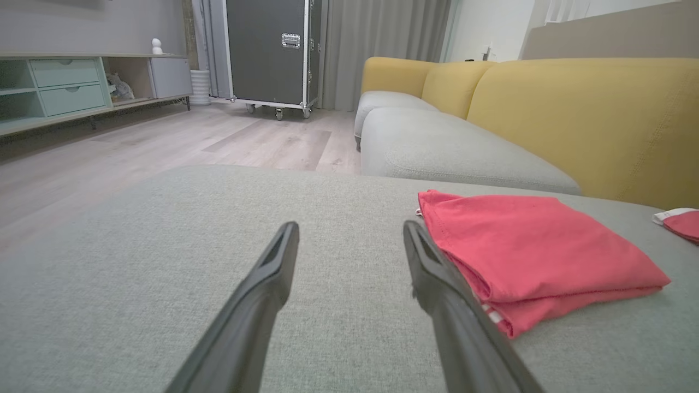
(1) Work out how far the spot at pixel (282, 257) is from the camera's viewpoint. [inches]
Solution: 3.3 in
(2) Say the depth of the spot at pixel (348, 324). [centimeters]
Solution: 19.6 cm
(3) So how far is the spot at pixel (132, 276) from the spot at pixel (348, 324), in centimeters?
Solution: 18.5 cm
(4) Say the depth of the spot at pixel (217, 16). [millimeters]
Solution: 2789 mm
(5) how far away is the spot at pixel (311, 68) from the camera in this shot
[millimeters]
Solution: 2587 mm
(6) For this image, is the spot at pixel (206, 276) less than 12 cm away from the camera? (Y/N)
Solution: N
